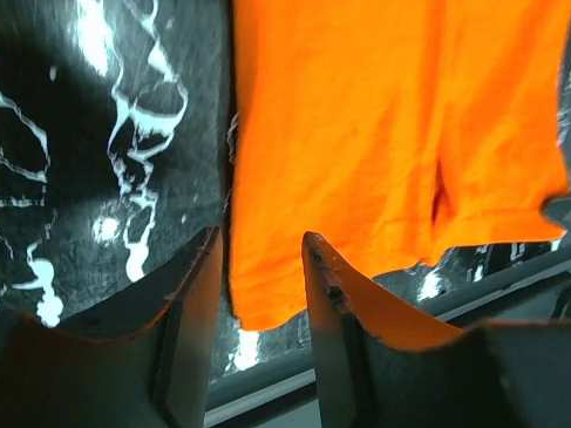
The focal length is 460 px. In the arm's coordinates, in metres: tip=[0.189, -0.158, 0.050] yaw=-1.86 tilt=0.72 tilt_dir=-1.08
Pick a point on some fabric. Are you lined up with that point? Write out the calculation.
Fabric: pixel (402, 22)
Going straight down, the gripper lands at: (208, 198)
Gap right in the picture ≈ 0.090 m
Gap up in the picture ≈ 0.065 m
Picture right, in the arm's axes = (cos(yaw), sin(yaw)) = (cos(-1.86), sin(-1.86)) = (-0.285, -0.958)
Picture up, in the arm's axes = (-sin(yaw), cos(yaw)) = (0.958, -0.285)
Move = gap right · picture right + gap up · picture up = 0.090 · (-0.285, -0.958) + 0.065 · (0.958, -0.285) = (0.037, -0.105) m
Goal = tip + move = (0.189, -0.158) + (0.037, -0.105) = (0.226, -0.263) m
Length of the move = √(0.037² + (-0.105)²) = 0.111 m
Lined up (within 0.02 m)? 0.111 ≥ 0.02, so no
